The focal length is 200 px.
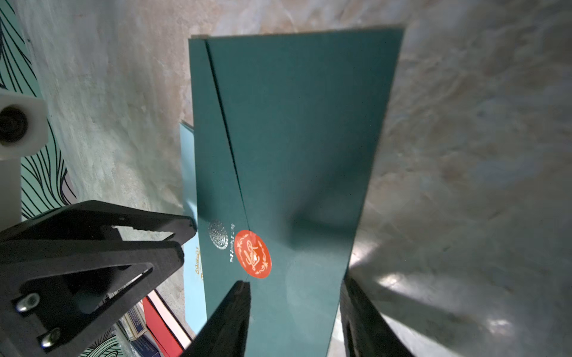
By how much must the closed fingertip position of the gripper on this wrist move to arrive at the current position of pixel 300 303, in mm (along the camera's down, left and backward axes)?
(19, -5, -22)

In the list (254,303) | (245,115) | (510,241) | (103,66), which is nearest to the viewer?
(510,241)

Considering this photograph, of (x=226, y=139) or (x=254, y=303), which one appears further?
(x=254, y=303)

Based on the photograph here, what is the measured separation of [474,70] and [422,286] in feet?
0.228

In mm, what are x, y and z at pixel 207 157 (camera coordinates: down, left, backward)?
(-12, 56, -133)

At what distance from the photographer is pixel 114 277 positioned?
0.131 meters

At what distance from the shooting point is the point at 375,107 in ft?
0.235

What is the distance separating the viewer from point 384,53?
0.066m

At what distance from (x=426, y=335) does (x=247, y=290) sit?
0.076 metres

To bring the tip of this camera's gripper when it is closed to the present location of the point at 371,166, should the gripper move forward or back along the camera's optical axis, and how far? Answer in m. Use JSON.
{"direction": "back", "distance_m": 0.019}

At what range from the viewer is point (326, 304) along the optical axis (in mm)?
106

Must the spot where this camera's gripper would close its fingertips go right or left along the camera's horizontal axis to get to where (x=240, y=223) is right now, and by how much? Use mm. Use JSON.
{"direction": "left", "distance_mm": 34}

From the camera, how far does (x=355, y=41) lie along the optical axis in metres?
0.070

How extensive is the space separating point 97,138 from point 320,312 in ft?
1.022

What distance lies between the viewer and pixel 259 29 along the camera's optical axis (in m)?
0.089

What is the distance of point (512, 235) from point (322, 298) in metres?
0.081

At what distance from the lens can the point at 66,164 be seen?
1.270ft

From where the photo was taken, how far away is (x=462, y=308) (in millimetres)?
72

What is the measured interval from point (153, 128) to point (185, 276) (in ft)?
0.447

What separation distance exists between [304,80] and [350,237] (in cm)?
6.6

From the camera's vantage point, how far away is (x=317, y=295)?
10.9 cm

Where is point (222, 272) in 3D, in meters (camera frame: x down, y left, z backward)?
(0.072, 0.055, -0.160)

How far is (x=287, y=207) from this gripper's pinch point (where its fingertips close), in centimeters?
3.7

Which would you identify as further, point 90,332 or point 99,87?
point 99,87

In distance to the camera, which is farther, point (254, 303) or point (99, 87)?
point (99, 87)

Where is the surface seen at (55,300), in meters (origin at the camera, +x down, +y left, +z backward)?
(0.066, 0.134, -0.114)

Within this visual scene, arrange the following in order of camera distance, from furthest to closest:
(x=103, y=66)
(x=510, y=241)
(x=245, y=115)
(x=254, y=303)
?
(x=103, y=66)
(x=254, y=303)
(x=245, y=115)
(x=510, y=241)
